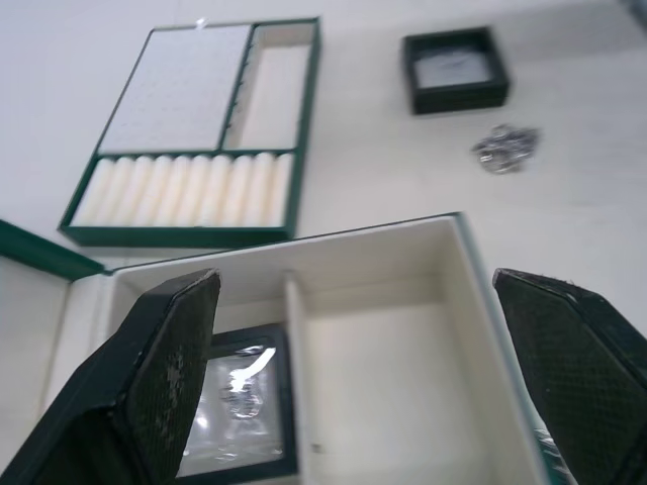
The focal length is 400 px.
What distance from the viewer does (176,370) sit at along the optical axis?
7.1cm

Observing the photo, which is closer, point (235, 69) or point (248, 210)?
point (248, 210)

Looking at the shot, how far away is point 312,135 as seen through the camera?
29.1 centimetres

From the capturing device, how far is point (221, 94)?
0.983 feet

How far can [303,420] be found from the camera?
0.160 m

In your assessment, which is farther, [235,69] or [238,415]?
[235,69]

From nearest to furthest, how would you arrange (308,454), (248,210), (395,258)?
(308,454), (395,258), (248,210)

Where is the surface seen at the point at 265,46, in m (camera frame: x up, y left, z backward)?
(0.170, 0.050, -0.343)

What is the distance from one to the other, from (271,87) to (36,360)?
0.802ft

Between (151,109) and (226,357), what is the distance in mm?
206

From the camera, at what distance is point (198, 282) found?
0.088 meters

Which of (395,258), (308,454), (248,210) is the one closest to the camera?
(308,454)

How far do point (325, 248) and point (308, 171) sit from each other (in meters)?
0.104

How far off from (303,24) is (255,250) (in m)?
0.243

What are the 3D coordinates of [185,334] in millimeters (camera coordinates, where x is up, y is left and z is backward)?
(-18, 26, -76)

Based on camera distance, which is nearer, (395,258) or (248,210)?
(395,258)

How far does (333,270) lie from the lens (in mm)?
202

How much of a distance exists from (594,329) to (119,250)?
0.267 m

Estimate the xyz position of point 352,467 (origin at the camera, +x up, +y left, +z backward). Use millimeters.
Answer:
(-101, -13, -177)

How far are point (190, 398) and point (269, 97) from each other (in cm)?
27.5

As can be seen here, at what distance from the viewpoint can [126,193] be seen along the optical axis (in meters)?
0.266

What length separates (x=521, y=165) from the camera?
254mm

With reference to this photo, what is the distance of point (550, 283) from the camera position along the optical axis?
0.266 ft
